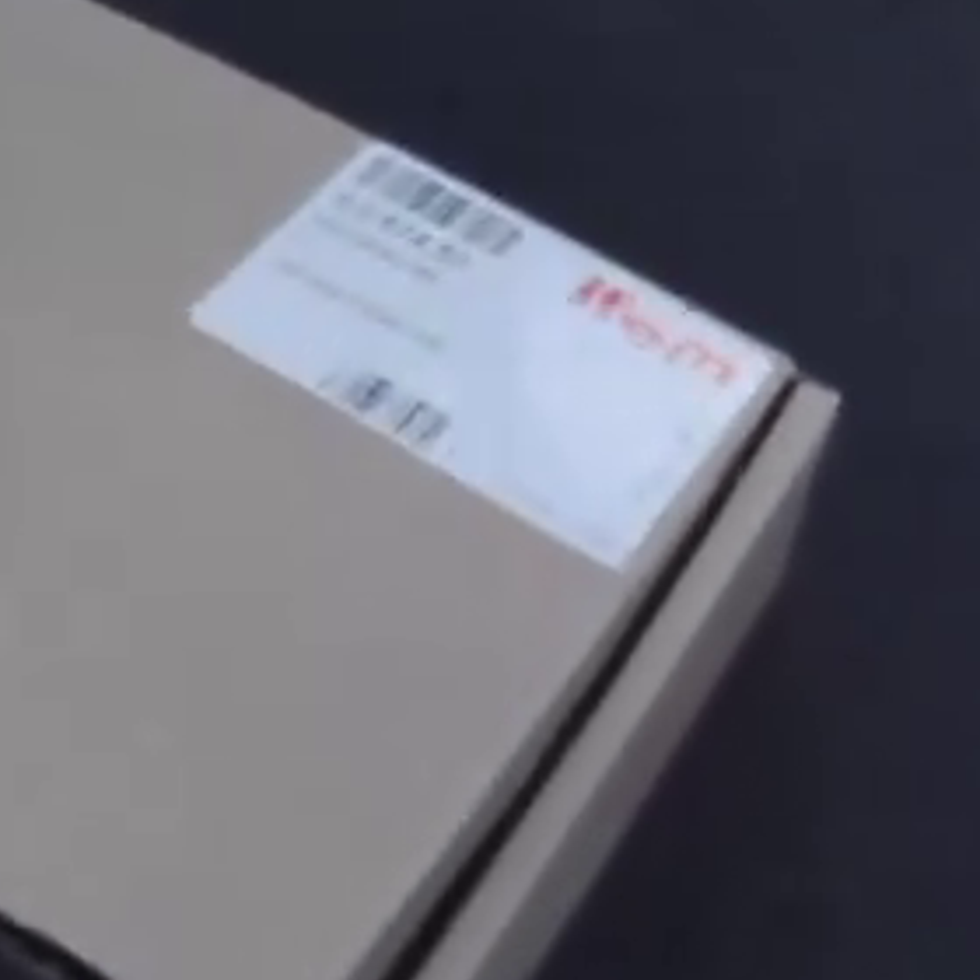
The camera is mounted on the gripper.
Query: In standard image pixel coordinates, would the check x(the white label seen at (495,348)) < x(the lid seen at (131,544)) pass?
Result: no
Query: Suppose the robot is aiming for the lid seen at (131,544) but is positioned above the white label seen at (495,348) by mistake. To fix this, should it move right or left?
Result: left
